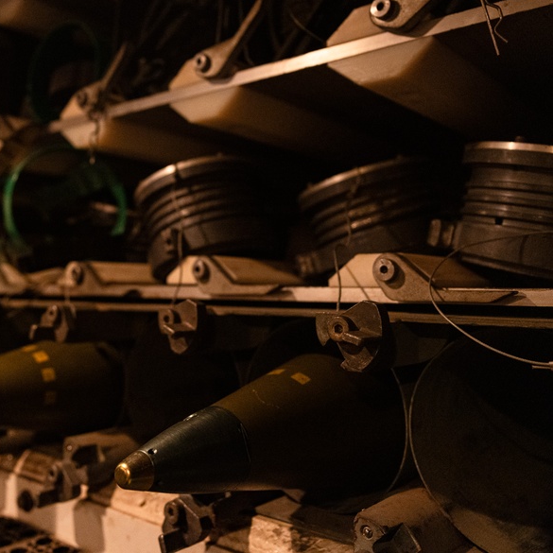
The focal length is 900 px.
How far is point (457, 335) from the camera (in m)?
0.83
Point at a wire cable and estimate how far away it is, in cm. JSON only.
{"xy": [493, 349], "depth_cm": 70.7}
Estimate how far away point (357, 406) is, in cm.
89.2
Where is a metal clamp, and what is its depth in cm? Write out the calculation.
Location: (420, 274)
Edge pixels: (372, 268), (512, 293)
Apparent span = sqrt((512 - 372)**2 + (293 - 268)**2) = 142 px
Real span ~ 13.0 cm
Depth = focal length * real span / apparent span = 900 * 13.0 / 142 = 82.4 cm
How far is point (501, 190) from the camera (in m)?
0.82
